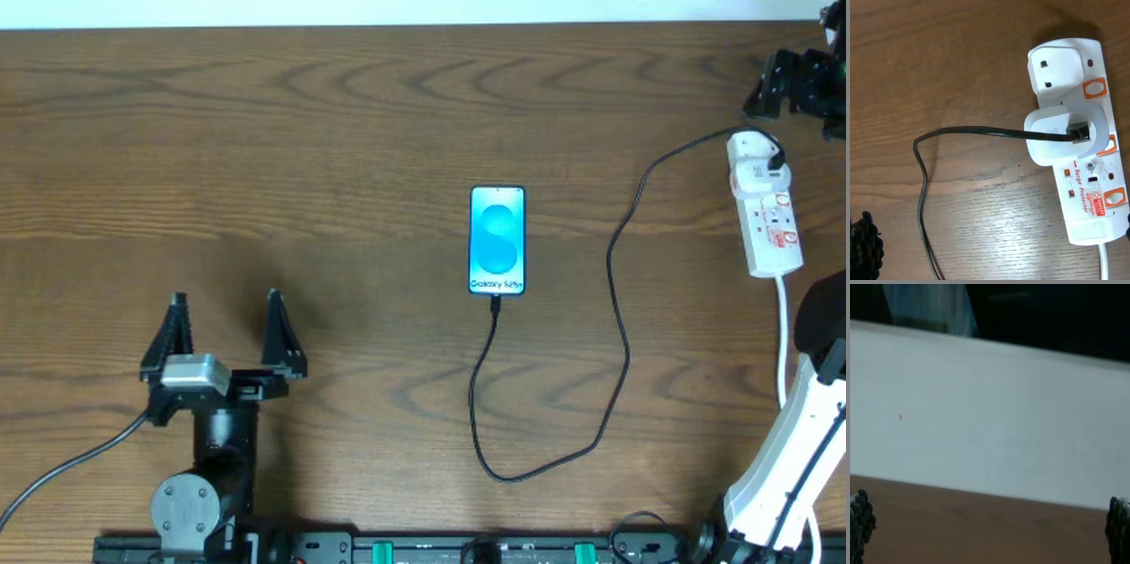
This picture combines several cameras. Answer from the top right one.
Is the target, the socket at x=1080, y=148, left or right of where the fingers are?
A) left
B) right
B
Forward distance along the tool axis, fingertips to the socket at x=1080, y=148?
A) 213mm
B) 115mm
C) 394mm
B
